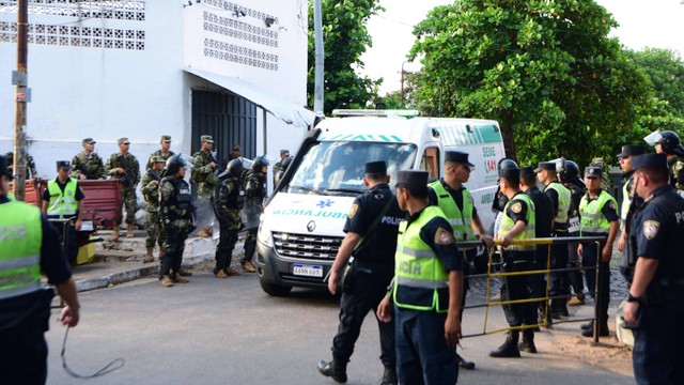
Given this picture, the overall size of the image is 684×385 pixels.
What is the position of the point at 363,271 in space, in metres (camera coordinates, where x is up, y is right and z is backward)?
(-0.63, 0.18, -6.45)

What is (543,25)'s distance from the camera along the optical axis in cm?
2100

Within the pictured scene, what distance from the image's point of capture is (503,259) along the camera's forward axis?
782cm

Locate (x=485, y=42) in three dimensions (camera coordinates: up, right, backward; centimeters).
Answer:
(396, 379, -2117)

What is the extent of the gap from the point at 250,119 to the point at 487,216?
8607mm

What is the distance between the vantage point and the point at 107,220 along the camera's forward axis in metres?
13.4

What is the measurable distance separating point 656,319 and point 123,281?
8607 mm

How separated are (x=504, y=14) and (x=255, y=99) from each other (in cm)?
786

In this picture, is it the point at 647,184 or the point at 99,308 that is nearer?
the point at 647,184

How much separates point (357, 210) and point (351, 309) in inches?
32.4

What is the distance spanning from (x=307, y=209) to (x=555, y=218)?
301 cm

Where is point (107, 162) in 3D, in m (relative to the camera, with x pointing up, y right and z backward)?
(0.57, -4.37, -14.95)

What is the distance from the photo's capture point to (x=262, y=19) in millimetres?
20328

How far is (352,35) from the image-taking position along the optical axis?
98.8 feet

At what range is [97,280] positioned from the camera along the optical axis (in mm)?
11422

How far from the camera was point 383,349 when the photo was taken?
6.36 m

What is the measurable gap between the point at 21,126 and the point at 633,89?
16.5 meters

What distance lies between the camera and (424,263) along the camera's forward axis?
198 inches

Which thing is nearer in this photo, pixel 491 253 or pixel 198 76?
pixel 491 253

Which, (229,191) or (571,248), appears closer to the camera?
(571,248)

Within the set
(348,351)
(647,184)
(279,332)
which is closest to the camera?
(647,184)

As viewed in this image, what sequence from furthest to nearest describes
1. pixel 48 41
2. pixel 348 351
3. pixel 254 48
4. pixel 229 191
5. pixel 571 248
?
pixel 254 48 → pixel 48 41 → pixel 229 191 → pixel 571 248 → pixel 348 351

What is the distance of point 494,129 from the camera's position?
14.5 metres
